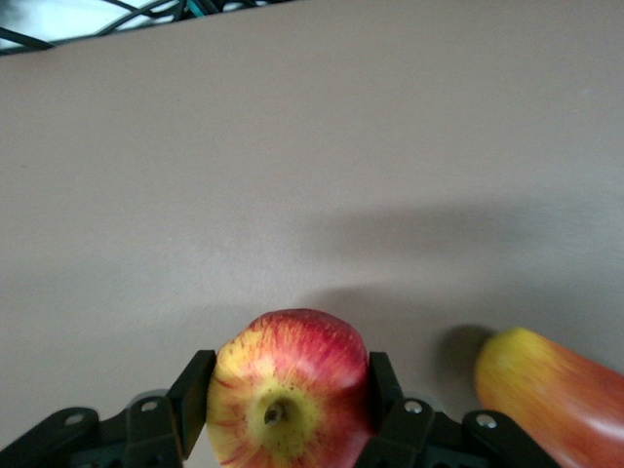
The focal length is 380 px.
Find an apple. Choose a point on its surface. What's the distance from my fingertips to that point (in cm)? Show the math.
Where the fingertips would meet: pixel (291, 381), depth: about 16.4 cm
Apple: pixel (289, 384), depth: about 13.5 cm
Forward = object depth - fingertip depth = 13.5 - 16.4 = -2.9 cm
Right of the fingertips: about 0.1 cm
Down from the fingertips: about -1.0 cm
Distance = sqrt(forward^2 + right^2 + down^2) = sqrt((-2.9)^2 + 0.1^2 + (-1.0)^2) = 3.1 cm
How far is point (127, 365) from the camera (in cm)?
24.8
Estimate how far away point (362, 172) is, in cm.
23.9
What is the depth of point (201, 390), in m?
0.140
